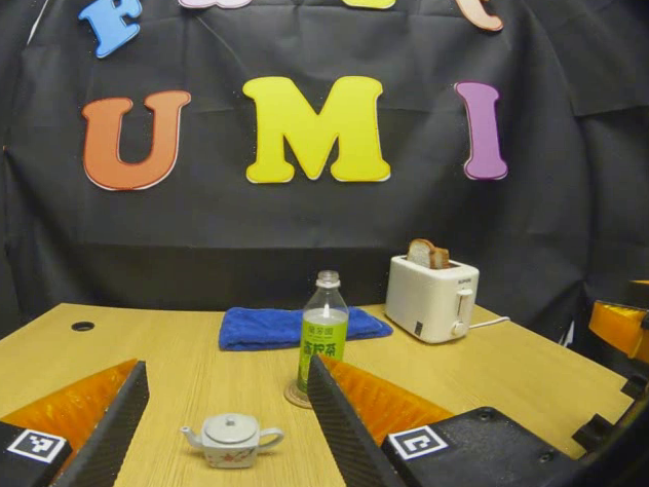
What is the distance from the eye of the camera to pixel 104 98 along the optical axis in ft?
2.156

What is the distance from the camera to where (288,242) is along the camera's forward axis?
29.16 inches

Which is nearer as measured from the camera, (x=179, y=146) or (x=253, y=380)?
(x=253, y=380)

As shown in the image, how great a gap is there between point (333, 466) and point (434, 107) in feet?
2.803

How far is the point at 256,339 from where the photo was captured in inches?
22.08

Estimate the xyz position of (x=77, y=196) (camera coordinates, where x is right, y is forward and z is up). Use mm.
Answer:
(-611, 645, 133)

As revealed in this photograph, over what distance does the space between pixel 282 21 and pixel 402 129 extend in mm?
459

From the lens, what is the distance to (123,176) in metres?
0.670

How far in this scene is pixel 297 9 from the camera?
2.293ft

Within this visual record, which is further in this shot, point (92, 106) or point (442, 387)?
point (92, 106)

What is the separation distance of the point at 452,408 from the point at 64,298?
3.035 ft

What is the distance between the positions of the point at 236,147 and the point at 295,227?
253 mm

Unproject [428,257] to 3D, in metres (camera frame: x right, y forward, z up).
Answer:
(0.219, 0.660, -0.033)

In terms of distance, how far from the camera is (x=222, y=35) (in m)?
0.681

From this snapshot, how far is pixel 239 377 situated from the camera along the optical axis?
0.466m

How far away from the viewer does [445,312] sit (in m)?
0.583

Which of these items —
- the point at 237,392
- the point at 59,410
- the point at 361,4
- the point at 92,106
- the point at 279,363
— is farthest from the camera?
the point at 361,4

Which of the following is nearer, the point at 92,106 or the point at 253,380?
the point at 253,380

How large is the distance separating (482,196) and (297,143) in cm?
50.4

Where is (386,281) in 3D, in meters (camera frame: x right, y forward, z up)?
(0.156, 0.798, -0.103)

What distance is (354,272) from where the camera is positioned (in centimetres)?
77.7

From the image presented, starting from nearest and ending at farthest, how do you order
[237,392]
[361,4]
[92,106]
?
1. [237,392]
2. [92,106]
3. [361,4]

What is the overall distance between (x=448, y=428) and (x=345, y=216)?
68.8cm
